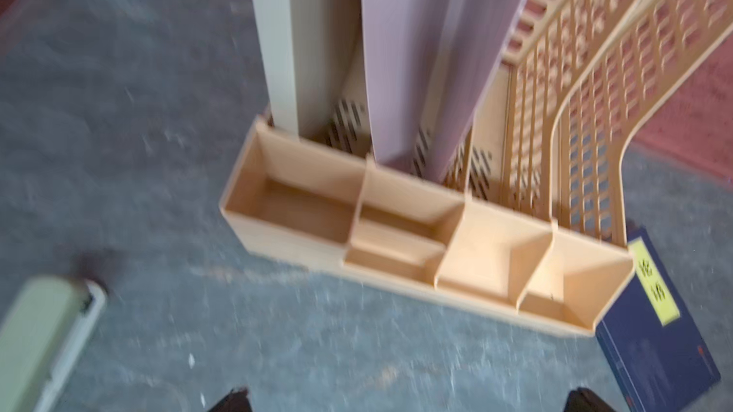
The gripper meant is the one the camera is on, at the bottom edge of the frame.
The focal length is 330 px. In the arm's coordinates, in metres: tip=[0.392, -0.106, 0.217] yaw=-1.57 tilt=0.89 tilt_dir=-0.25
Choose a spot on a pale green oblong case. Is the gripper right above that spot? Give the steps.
Pale green oblong case: pixel (20, 371)
Where the gripper would land: (337, 377)
Error right in the picture: about -0.192 m
Error up in the picture: about 0.007 m
Picture right, in the arm's axes = (cos(yaw), sin(yaw)) = (cos(-1.57), sin(-1.57)) = (0.001, -1.000)
Picture up, in the arm's axes = (-sin(yaw), cos(yaw)) = (1.000, 0.001)
Move = error right * picture right + error up * picture up = -0.192 * (0.001, -1.000) + 0.007 * (1.000, 0.001) = (0.007, 0.192) m
Goal = tip + move = (0.392, -0.106) + (0.007, 0.192) = (0.399, 0.086) m
Length of the move = sqrt(0.007^2 + 0.192^2) = 0.192 m
Lined up (within 0.02 m)? 0.192 >= 0.02, so no
